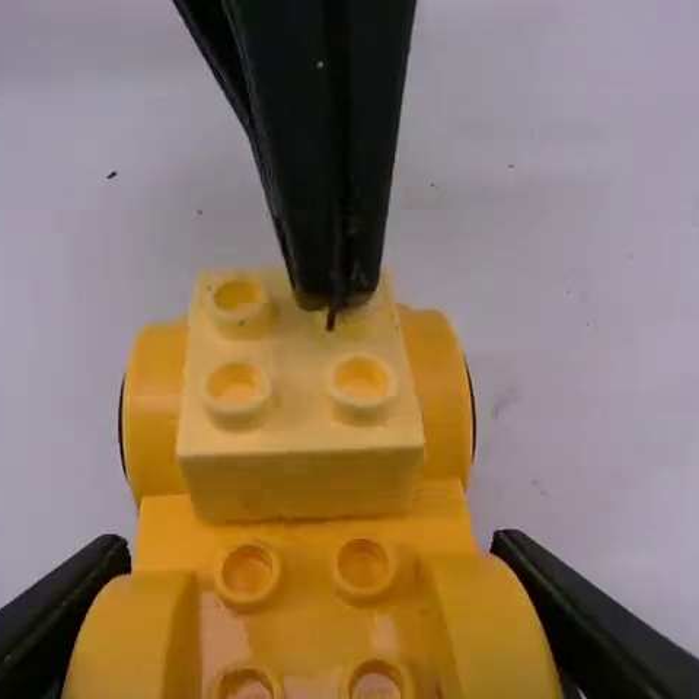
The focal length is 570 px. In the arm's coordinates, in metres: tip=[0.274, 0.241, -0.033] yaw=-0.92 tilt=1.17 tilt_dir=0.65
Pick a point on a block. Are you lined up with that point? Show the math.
Block: pixel (302, 428)
Going straight down, the gripper lands at: (313, 565)
Offset right in the picture ≈ -0.001 m
Offset up in the picture ≈ 0.007 m
Picture right, in the arm's axes = (cos(yaw), sin(yaw)) = (cos(-0.92), sin(-0.92)) = (0.606, -0.796)
Picture up, in the arm's axes = (-sin(yaw), cos(yaw)) = (0.796, 0.606)
Move = offset right × picture right + offset up × picture up = -0.001 × (0.606, -0.796) + 0.007 × (0.796, 0.606) = (0.005, 0.005) m
Target = tip + move = (0.274, 0.241) + (0.005, 0.005) = (0.279, 0.246) m
Length of the move = √(0.005² + 0.005²) = 0.007 m
Lined up (within 0.02 m)? 0.007 < 0.02, so yes
